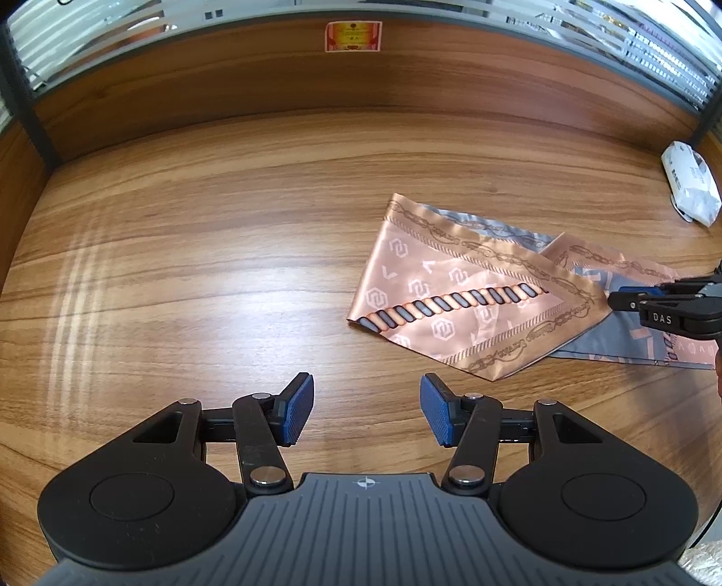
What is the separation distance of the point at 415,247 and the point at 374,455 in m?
0.17

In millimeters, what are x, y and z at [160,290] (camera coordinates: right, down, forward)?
(-182, -7, 255)

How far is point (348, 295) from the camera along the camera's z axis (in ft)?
0.87

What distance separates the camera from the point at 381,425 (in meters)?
0.22

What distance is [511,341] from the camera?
257mm

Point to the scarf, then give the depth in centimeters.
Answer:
(456, 297), 27.1 centimeters

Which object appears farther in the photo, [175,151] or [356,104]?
[356,104]

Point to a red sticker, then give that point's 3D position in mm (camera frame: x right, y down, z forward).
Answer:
(353, 35), at (-18, -295, 297)

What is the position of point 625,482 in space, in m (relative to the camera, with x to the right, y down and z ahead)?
(0.054, 0.039, 0.048)

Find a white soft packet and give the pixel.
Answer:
[690,189]

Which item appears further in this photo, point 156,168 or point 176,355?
point 156,168

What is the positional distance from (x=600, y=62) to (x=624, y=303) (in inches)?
14.30

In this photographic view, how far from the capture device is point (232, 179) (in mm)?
315

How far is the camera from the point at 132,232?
0.28 metres

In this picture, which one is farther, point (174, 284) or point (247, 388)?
point (174, 284)

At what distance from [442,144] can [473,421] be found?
13.80 inches

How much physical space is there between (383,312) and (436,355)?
52mm

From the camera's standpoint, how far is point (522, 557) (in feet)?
0.12

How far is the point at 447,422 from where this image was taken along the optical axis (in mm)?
101

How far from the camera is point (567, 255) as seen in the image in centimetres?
30.2
